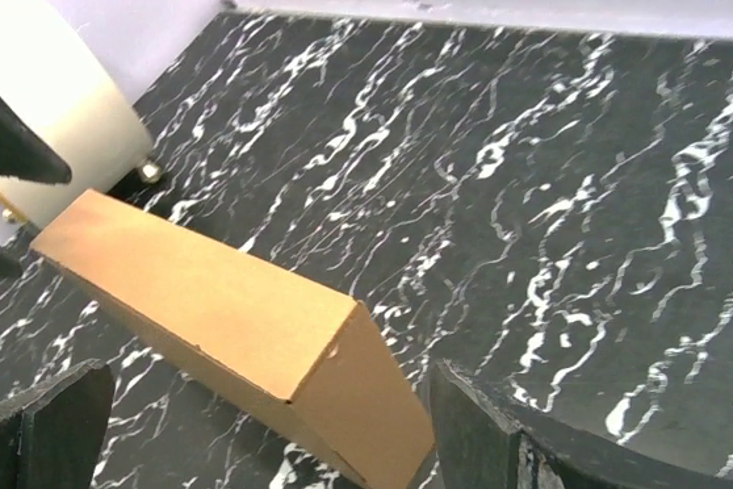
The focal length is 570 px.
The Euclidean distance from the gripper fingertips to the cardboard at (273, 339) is 0.13m.
